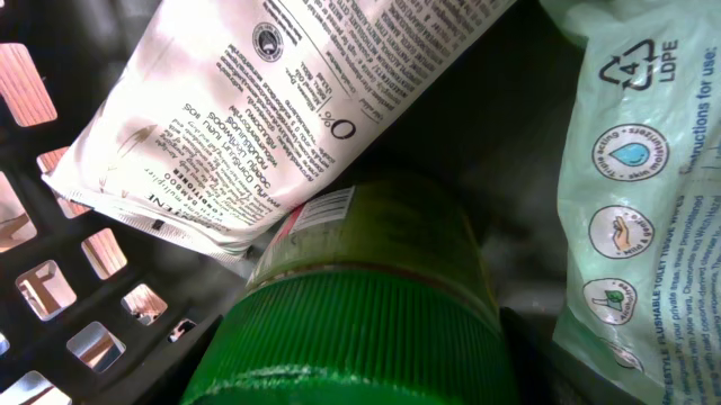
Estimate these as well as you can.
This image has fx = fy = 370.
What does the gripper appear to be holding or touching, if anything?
The gripper appears to be at the sides of a container with a ribbed green lid.
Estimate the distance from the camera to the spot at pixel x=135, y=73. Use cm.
The camera is 9 cm from the spot at pixel x=135, y=73.
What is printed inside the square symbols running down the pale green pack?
The symbols are round, not square.
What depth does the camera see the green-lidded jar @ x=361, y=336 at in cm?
Its depth is about 6 cm.
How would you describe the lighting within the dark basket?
The lighting is uneven, with deep shadows between the items and brighter areas on the packaging.
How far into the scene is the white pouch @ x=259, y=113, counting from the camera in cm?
Around 9 cm.
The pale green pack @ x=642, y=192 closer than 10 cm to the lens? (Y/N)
Y.
